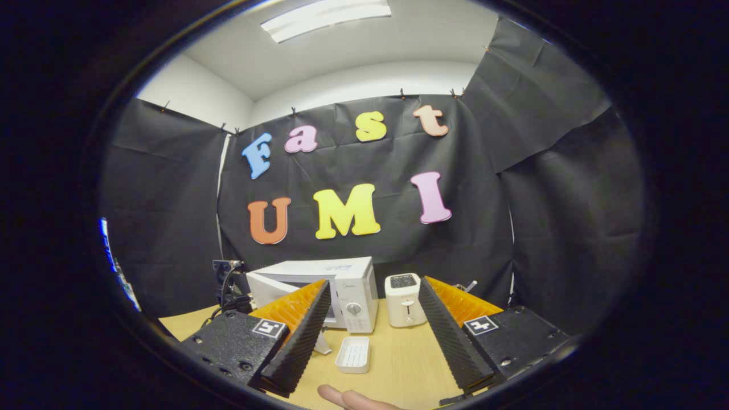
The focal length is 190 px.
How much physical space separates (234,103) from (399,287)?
2630 millimetres

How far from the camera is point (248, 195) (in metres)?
1.029

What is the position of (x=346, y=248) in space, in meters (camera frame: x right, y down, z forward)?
(-0.101, 0.230, 0.924)

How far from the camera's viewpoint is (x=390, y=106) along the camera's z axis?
3.383 feet

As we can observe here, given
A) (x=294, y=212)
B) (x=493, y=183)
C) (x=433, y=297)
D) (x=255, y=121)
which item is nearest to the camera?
(x=433, y=297)

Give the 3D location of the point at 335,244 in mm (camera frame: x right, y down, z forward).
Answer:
(-160, 207, 940)

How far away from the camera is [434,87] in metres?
1.034

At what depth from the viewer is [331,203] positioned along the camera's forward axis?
98.8cm

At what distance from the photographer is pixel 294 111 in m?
1.099

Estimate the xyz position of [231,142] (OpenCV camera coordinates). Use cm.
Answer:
(-109.2, -62.0, 109.2)

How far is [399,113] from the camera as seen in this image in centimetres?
101.6

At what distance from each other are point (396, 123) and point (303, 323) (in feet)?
3.811

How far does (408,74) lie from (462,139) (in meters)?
0.875

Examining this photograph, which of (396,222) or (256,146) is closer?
(396,222)

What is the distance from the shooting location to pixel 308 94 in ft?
4.630

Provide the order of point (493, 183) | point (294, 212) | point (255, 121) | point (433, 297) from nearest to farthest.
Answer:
point (433, 297), point (493, 183), point (294, 212), point (255, 121)

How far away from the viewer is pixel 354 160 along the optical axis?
0.998 m

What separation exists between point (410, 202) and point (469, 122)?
0.729 metres

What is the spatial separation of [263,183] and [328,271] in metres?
0.869

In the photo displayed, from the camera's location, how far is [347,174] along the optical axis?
3.259 feet

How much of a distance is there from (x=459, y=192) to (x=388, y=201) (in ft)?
1.252

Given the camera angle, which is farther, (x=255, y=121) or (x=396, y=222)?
(x=255, y=121)

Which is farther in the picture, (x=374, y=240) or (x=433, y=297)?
(x=374, y=240)
